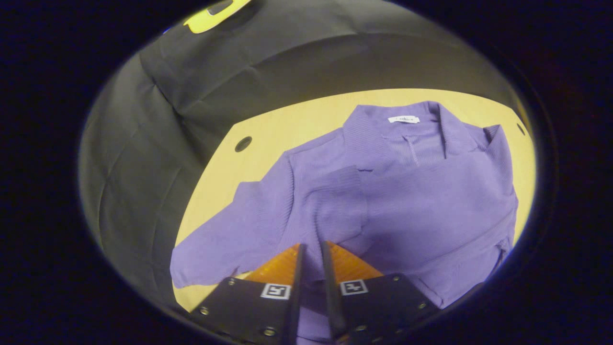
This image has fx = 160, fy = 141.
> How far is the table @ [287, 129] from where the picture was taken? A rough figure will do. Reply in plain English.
From the lens, the table @ [287, 129] is about 315 millimeters away.
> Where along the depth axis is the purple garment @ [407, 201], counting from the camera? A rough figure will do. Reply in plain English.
Relative to the camera, the purple garment @ [407, 201] sits at a depth of 135 millimeters.
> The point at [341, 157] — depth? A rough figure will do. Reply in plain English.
The image puts the point at [341, 157] at a depth of 200 millimeters.
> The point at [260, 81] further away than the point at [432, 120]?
Yes.
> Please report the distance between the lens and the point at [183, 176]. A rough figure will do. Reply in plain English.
The depth of the point at [183, 176] is 615 millimeters.
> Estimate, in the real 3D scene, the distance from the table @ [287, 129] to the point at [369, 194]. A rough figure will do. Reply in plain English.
A string stretched from the table @ [287, 129] to the point at [369, 194] would measure 238 millimeters.
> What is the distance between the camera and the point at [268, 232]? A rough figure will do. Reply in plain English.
Measured from the camera, the point at [268, 232] is 177 millimeters away.
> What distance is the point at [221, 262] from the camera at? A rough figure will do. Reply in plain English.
The camera is separated from the point at [221, 262] by 170 millimeters.
